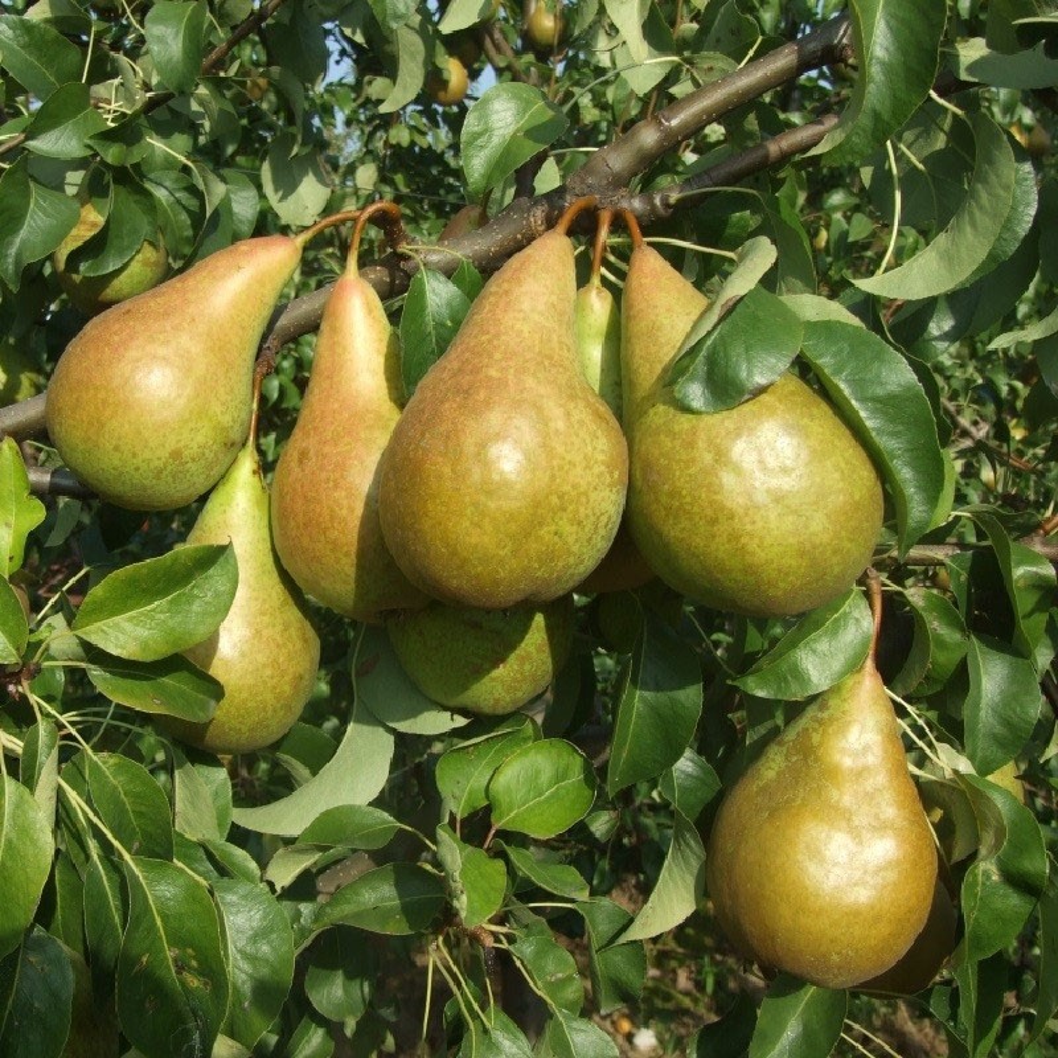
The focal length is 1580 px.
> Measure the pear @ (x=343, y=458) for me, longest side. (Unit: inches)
5.2 in
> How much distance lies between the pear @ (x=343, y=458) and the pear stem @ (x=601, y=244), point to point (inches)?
4.3 in
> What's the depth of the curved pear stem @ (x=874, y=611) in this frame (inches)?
21.2 in
